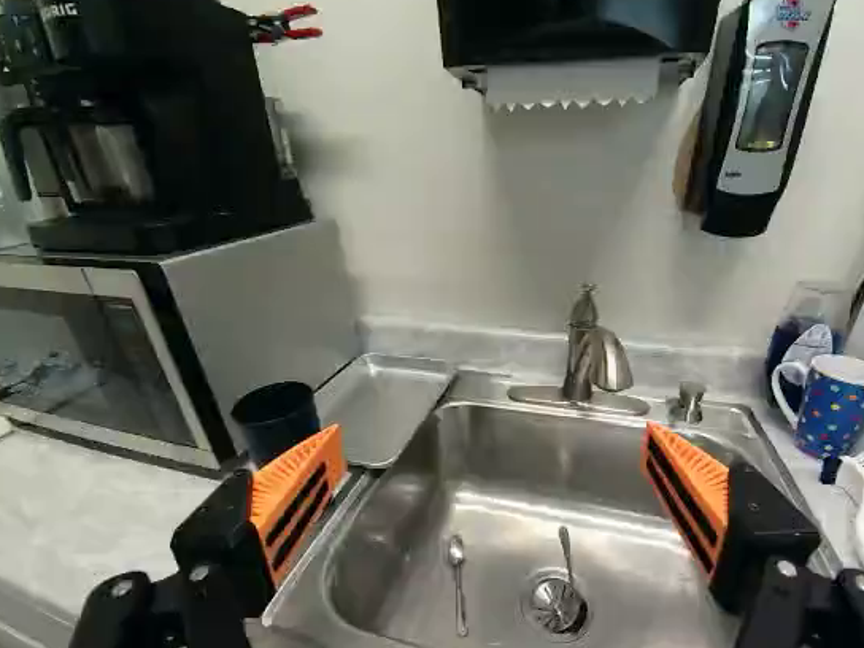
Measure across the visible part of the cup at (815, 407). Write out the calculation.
True span: about 14.8 cm
Endpoints: (797, 444), (841, 356)
Span in the image = sqrt((841 - 797)^2 + (444 - 356)^2) = 98 px
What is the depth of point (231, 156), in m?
0.527
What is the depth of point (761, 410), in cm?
67.6
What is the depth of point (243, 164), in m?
0.547
